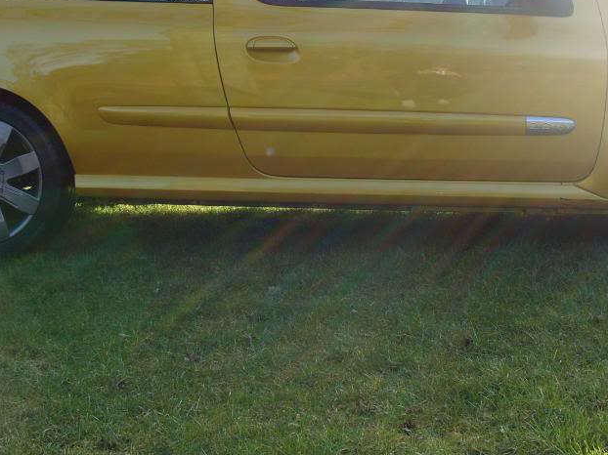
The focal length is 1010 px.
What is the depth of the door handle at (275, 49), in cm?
340.8
